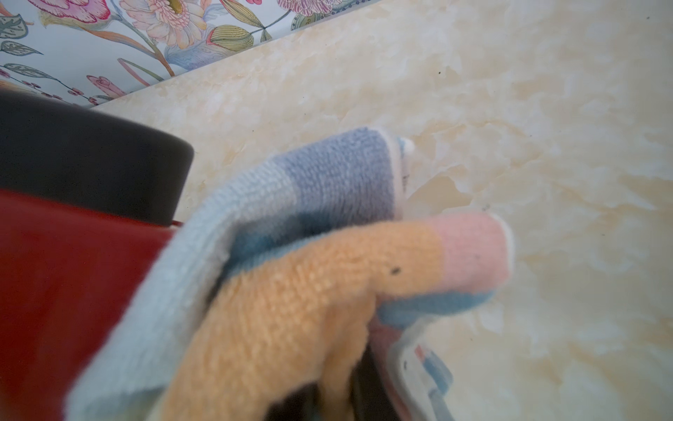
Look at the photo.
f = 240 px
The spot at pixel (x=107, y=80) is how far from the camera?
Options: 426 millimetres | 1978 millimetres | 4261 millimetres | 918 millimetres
426 millimetres

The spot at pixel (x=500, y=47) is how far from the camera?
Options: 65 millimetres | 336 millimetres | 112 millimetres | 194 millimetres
194 millimetres

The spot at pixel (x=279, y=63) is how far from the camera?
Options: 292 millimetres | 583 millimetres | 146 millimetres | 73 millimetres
292 millimetres

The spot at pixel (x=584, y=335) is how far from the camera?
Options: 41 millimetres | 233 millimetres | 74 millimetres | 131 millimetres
131 millimetres

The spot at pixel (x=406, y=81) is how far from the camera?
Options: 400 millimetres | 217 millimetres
217 millimetres

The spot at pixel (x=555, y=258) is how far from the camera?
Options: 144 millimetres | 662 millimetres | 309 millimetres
144 millimetres

